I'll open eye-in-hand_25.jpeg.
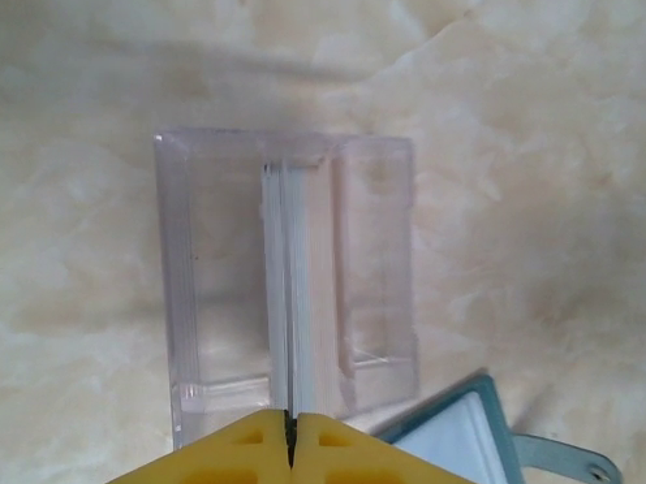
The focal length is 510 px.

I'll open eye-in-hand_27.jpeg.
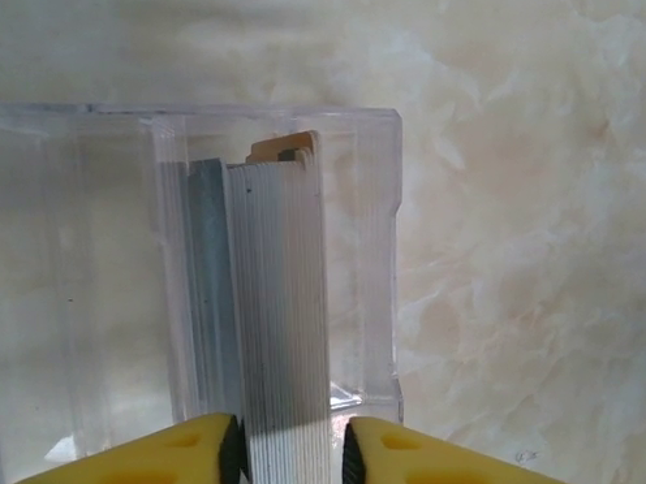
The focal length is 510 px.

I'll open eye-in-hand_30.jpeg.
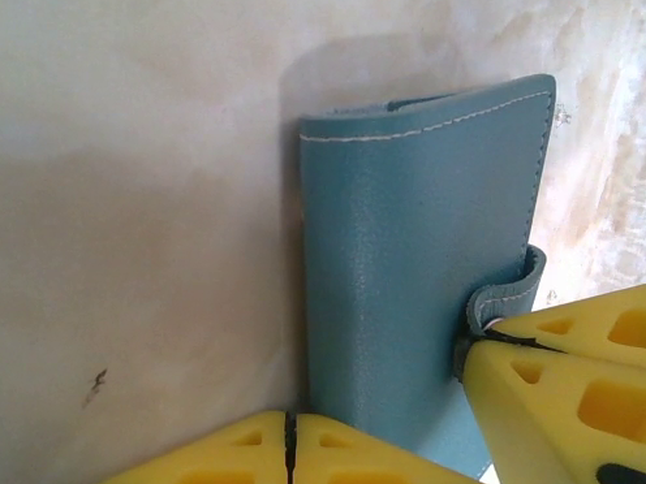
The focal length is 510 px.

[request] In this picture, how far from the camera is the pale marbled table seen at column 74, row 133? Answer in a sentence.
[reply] The pale marbled table seen at column 74, row 133 sits about 5.5 centimeters away.
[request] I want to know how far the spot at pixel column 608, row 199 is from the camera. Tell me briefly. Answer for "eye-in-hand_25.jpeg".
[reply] About 31.5 centimeters.
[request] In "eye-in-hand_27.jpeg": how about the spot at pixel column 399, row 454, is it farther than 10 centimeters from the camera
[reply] No
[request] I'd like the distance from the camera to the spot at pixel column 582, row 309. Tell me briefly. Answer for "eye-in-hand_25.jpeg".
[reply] About 31.0 centimeters.
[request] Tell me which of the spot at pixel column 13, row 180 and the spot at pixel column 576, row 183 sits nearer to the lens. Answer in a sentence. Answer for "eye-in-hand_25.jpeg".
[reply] The spot at pixel column 13, row 180 is the nearer one.
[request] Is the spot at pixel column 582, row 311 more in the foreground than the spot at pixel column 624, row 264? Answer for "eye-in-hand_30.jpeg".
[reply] Yes
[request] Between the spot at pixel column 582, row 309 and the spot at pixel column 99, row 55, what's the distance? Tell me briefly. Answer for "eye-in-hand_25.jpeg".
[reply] About 28.8 centimeters apart.
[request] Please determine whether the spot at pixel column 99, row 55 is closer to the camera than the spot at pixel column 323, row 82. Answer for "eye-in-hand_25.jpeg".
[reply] Yes
